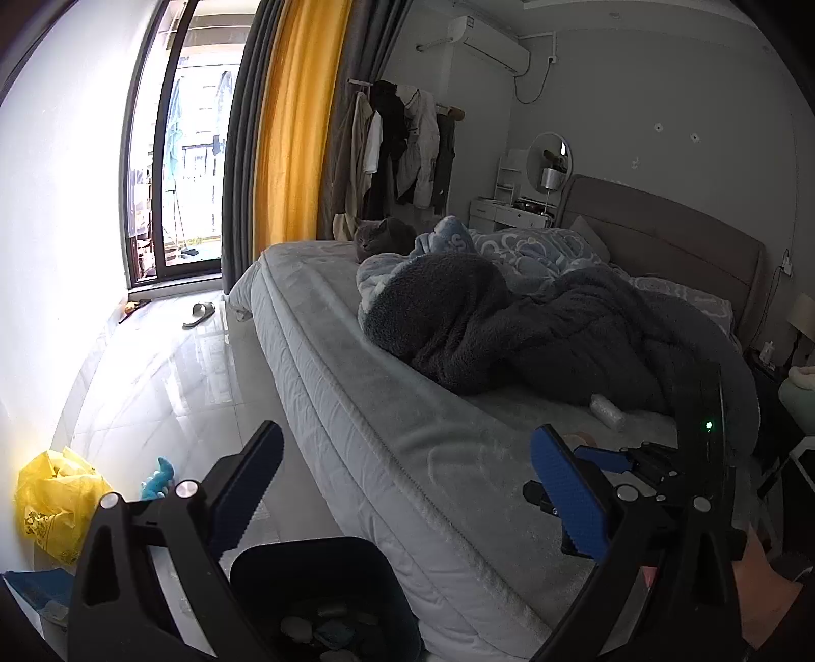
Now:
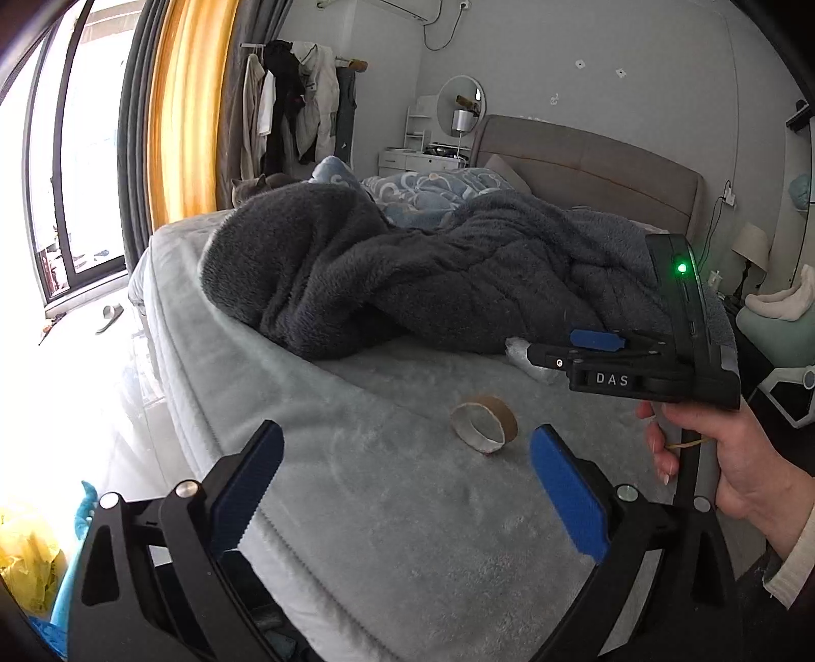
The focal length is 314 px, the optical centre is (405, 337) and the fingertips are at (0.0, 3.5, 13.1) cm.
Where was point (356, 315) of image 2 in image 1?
[493, 365]
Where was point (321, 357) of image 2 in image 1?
[464, 392]
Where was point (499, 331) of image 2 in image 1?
[588, 389]
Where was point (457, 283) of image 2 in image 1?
[563, 349]
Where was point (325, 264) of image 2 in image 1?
[478, 324]
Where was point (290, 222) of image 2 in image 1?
[452, 286]
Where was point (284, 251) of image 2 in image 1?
[446, 308]
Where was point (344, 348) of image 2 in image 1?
[480, 388]
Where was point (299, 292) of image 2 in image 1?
[455, 342]
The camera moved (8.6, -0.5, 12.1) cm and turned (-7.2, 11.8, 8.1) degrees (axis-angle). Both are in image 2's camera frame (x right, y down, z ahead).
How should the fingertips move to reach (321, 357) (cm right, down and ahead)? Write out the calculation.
Same point in image 1: (464, 392)
Lens distortion: small
With the camera's turn undone = (464, 392) rotated by (7.2, -11.8, -8.1) degrees = (403, 347)
Shift in x = 403 - 321 = 82 px
Pixels from centre = 403 - 405 = -2 px
Depth = (focal length · move right - pixels from centre · move ahead) / shift = (314 · 8.6 - (-2) · 12.1) / 82 = (2700.4 - (-24.2)) / 82 = 2724.6 / 82 = 33.2 cm
Right of the camera ≈ -9.1 cm
Down from the camera ≈ 2.2 cm
Offset = (right, down, depth) - fingertips = (-9.1, 2.2, 33.2) - (0.0, 3.5, 13.1) = (-9.1, -1.3, 20.1) cm
Between the fingers? no
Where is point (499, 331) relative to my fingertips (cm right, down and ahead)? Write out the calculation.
Same point in image 1: (588, 389)
Lens distortion: too large to triangulate
Depth by eye ≈ 36.6 cm
Right of the camera ≈ 11.4 cm
Down from the camera ≈ -0.7 cm
Offset = (right, down, depth) - fingertips = (11.4, -0.7, 36.6) - (0.0, 3.5, 13.1) = (11.4, -4.2, 23.5) cm
Between the fingers? no
